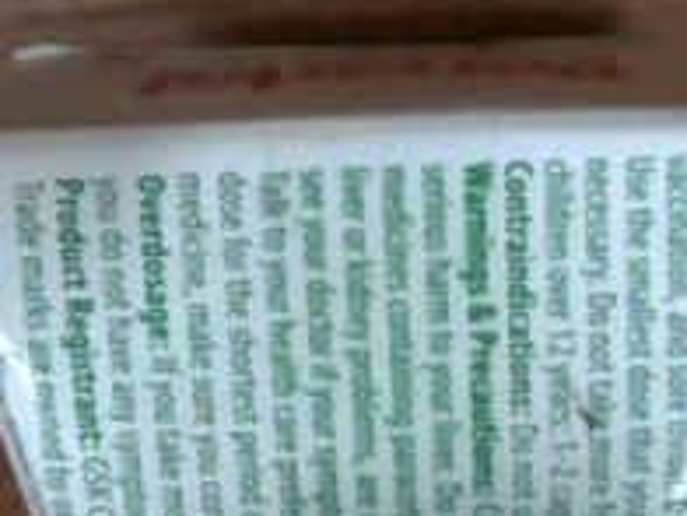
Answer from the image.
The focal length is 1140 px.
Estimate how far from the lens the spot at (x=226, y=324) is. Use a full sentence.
The range from the camera to the spot at (x=226, y=324) is 2.7 inches.
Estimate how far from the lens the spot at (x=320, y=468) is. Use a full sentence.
The range from the camera to the spot at (x=320, y=468) is 2.8 inches.
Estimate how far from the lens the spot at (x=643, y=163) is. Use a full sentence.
The range from the camera to the spot at (x=643, y=163) is 2.5 inches.
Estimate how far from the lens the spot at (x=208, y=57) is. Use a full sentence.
The range from the camera to the spot at (x=208, y=57) is 3.6 inches.
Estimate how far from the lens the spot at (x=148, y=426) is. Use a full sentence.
The range from the camera to the spot at (x=148, y=426) is 2.8 inches.
